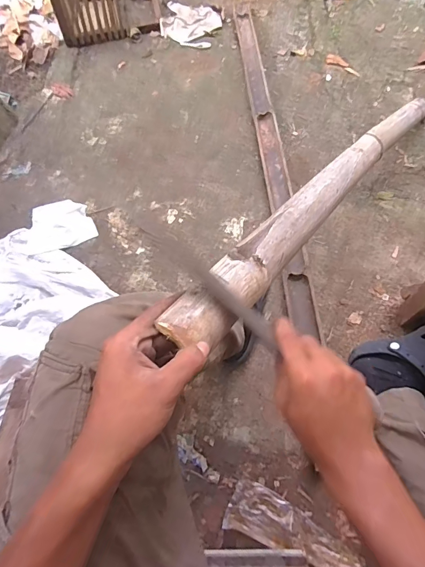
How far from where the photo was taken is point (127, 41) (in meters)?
1.281

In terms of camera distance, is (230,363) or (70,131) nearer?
(230,363)

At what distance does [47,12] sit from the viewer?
4.500 ft

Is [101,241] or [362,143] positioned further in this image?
[101,241]

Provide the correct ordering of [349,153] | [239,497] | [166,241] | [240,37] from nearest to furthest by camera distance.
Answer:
[349,153], [239,497], [166,241], [240,37]

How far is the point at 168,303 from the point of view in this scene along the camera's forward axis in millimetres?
338

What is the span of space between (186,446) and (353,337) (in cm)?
40.9

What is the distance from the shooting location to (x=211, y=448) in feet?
2.475

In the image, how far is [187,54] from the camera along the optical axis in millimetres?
1239

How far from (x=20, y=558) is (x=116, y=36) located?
1.504m

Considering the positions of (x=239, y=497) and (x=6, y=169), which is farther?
(x=6, y=169)

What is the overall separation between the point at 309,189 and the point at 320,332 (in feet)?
1.230

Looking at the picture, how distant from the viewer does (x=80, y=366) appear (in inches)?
13.02

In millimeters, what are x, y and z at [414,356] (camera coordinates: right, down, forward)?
(361, 129, 674)

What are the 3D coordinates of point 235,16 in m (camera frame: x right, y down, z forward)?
(0.086, -0.981, 1.270)

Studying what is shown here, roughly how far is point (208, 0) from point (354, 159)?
4.064ft

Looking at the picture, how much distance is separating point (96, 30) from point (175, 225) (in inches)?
34.35

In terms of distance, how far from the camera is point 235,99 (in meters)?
1.123

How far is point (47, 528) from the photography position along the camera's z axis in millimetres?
280

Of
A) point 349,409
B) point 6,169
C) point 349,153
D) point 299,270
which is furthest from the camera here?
point 6,169

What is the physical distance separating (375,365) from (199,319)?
0.500 meters

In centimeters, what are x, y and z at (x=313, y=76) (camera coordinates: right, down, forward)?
(32.8, -67.2, 113.9)

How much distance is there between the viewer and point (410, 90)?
1095 mm
